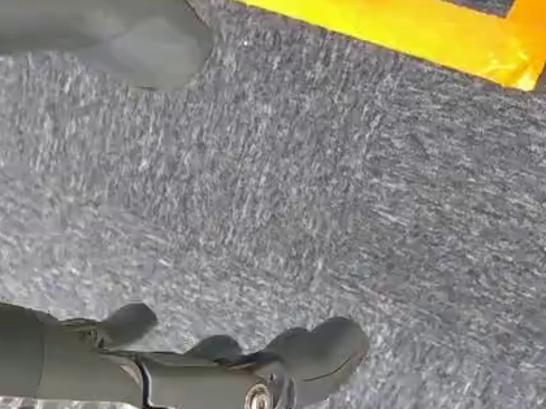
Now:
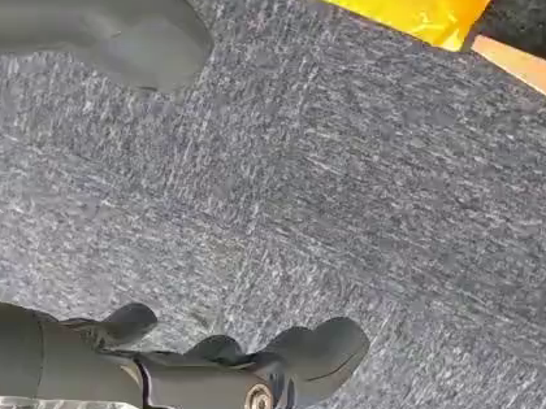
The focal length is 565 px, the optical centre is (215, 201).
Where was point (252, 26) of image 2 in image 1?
[310, 77]
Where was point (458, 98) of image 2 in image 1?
[535, 139]
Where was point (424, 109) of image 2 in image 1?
[498, 153]
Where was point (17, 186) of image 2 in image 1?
[73, 247]
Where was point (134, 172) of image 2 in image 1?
[191, 229]
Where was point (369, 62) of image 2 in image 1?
[435, 107]
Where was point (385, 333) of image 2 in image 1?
[468, 399]
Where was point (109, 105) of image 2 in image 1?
[166, 163]
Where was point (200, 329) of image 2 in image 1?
hidden
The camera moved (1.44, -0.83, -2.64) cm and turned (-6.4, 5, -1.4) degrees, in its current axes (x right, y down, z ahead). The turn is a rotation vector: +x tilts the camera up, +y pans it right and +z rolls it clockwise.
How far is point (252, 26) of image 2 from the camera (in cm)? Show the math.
Match in image 1: (310, 77)
Lens distortion: small
Corrected for the turn = (310, 77) rotated by (6.4, -5, 1.4) degrees = (266, 13)
Parallax in x = 266 − 252 = 14 px
Pixels from centre = 266 − 215 = 51 px
Depth = (focal length × move right − pixels from centre × move ahead) / parallax = (565 × 1.44 − 51 × (-2.64)) / 14 = (813.6 − (-134.64)) / 14 = 948.24 / 14 = 67.7 cm
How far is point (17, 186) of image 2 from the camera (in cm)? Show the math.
Match in image 1: (73, 247)
Lens distortion: small
Corrected for the turn = (73, 247) rotated by (6.4, -5, 1.4) degrees = (19, 180)
Parallax in y = 180 − 186 = -6 px, too small to triangulate
Estimated depth ≈ 87.4 cm
